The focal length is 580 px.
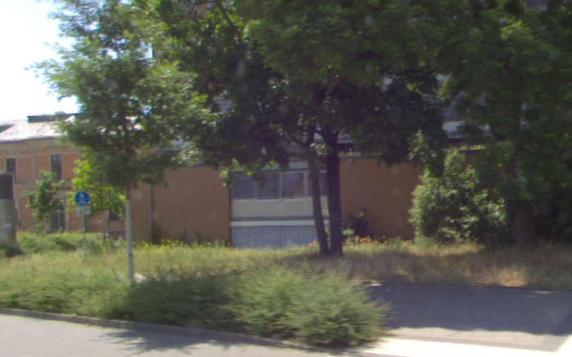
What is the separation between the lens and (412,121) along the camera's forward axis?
13.6 metres

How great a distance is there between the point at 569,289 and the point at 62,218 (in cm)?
6427

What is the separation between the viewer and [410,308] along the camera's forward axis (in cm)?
1077

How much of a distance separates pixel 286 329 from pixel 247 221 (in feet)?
77.7

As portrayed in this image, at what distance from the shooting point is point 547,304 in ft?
34.0

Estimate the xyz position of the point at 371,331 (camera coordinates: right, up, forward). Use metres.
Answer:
(1.20, -2.06, 7.93)

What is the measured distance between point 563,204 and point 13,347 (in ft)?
60.6

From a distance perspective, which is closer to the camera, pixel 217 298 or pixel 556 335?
pixel 556 335

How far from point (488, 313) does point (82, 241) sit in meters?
31.9

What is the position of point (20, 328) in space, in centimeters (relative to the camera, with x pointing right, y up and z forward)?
(-467, -259, 1069)

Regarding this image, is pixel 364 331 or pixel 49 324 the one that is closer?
pixel 364 331

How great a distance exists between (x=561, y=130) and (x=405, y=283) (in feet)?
16.4

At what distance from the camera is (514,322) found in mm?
8936

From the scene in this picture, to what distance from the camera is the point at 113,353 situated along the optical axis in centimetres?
812

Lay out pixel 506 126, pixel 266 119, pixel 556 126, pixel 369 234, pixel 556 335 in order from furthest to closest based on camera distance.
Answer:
1. pixel 369 234
2. pixel 266 119
3. pixel 506 126
4. pixel 556 126
5. pixel 556 335

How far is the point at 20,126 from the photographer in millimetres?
69620

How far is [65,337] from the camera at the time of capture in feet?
31.7

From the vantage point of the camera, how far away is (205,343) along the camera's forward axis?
8770 mm

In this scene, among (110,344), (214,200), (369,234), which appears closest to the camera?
(110,344)

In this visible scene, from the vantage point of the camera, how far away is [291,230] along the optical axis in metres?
31.2

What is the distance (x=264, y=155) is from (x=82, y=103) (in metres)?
8.57

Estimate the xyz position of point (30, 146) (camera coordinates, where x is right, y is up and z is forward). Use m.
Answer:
(-27.02, 3.11, 66.37)

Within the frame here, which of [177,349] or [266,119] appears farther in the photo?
[266,119]
